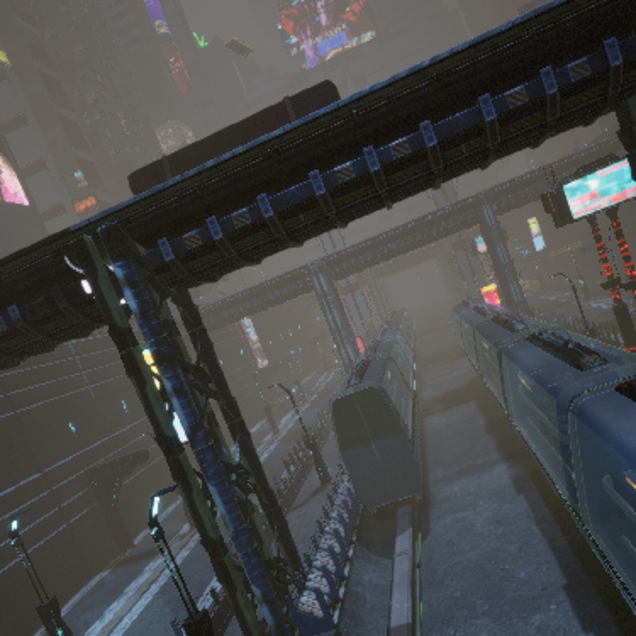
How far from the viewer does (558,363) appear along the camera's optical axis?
18.2 meters

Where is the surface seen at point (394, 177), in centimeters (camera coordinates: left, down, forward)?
(-180, -317, 1286)

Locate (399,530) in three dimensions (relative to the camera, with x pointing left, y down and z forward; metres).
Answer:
(-3.06, 7.92, 19.31)

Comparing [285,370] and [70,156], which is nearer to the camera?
[285,370]

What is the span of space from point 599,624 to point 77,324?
15.2 m

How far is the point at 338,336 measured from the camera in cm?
4337

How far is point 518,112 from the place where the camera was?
40.2ft

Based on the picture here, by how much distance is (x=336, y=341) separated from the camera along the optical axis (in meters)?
43.3

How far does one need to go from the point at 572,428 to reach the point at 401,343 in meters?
33.9

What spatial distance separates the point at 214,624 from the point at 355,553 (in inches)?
205

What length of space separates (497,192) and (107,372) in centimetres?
2982

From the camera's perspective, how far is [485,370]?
87.6 ft

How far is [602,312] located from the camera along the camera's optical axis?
42.5m

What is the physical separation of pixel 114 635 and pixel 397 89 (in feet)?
65.9

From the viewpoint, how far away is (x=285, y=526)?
16.5 m

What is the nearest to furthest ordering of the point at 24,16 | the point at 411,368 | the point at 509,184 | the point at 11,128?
the point at 411,368
the point at 509,184
the point at 11,128
the point at 24,16

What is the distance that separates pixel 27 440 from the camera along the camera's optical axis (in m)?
26.6

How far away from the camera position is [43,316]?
49.1ft

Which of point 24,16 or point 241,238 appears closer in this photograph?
point 241,238

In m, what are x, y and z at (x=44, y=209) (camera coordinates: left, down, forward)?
(35.71, -13.78, 74.99)

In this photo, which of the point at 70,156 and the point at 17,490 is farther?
the point at 70,156

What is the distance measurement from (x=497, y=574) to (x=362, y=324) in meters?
51.4

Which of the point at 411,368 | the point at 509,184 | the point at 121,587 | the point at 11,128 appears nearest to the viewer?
the point at 121,587
